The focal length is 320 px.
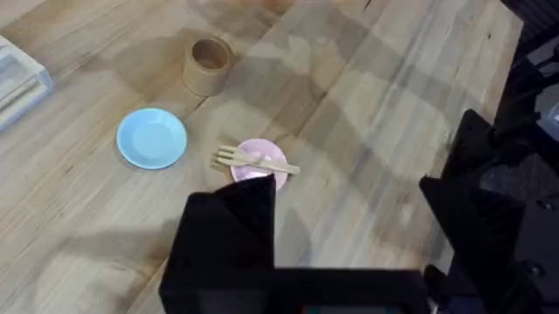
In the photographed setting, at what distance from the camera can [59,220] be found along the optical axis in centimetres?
33.8

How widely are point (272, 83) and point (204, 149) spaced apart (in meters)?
0.151

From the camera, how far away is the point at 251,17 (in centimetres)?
51.0

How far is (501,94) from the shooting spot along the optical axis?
2.226 feet

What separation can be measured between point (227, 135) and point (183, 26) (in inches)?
6.94

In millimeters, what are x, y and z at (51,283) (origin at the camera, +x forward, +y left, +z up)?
(319, 226, -124)

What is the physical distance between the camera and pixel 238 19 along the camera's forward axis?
0.499 meters

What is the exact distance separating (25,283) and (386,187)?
1.523ft

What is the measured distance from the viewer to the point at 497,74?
694 mm

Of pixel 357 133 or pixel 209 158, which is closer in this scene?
pixel 209 158

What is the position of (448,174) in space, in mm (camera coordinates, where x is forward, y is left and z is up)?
(550, -297, -25)

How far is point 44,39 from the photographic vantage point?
38.9 cm

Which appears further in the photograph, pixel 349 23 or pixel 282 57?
pixel 349 23

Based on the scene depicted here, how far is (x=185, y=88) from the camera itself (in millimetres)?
433

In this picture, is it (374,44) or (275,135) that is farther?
(374,44)

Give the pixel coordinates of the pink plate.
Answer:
(255,172)

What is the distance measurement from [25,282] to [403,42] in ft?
2.221

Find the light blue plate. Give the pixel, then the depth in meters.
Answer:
(153, 138), 0.394 meters

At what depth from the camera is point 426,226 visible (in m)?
0.502
